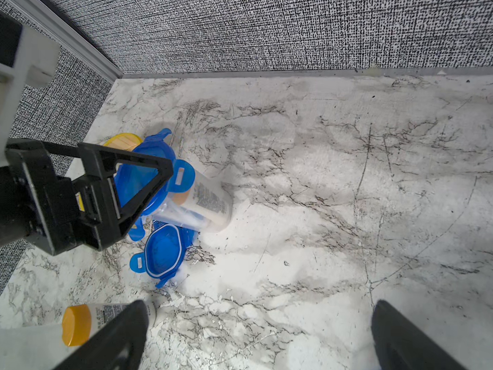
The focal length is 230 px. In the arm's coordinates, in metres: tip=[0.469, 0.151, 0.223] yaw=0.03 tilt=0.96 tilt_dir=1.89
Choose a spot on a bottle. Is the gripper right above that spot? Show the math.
Bottle: at (86, 317)
Going straight down, the gripper lands at: (330, 307)
Gap right in the picture: about -0.272 m
Gap up in the picture: about -0.013 m
Picture right, in the arm's axes = (cos(yaw), sin(yaw)) = (cos(0.03), sin(0.03)) = (1.000, 0.030)
Picture up, in the arm's axes = (-sin(yaw), cos(yaw)) = (-0.030, 1.000)
Move = gap right * picture right + gap up * picture up = -0.272 * (1.000, 0.030) + (-0.013) * (-0.030, 1.000) = (-0.272, -0.021) m
Goal = tip + move = (0.469, 0.151) + (-0.272, -0.021) = (0.197, 0.130) m
Length of the move = sqrt((-0.272)^2 + (-0.021)^2) = 0.273 m
Lined up (within 0.02 m)? 0.273 >= 0.02, so no
